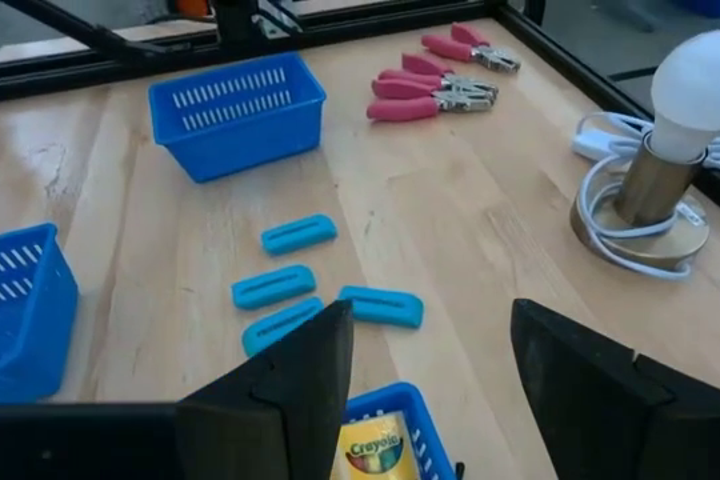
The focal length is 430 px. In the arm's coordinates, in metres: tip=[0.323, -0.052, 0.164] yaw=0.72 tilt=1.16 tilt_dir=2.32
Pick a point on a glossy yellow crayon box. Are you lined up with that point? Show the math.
Glossy yellow crayon box: at (375, 446)
Where the gripper would land if lowered straight down: (433, 462)
Error right in the image ≈ -0.026 m
Error up in the image ≈ 0.011 m
Image right, in the arm's axes = (cos(yaw), sin(yaw)) = (cos(0.72), sin(0.72)) = (0.752, 0.659)
Image up, in the arm's axes = (-sin(yaw), cos(yaw)) = (-0.659, 0.752)
Move = error right × image right + error up × image up = -0.026 × (0.752, 0.659) + 0.011 × (-0.659, 0.752) = (-0.027, -0.009) m
New position = tip + move = (0.323, -0.052) + (-0.027, -0.009) = (0.296, -0.061) m
Length of the move = √((-0.027)² + (-0.009)²) = 0.028 m
Lined up (within 0.02 m)? 0.028 ≥ 0.02, so no
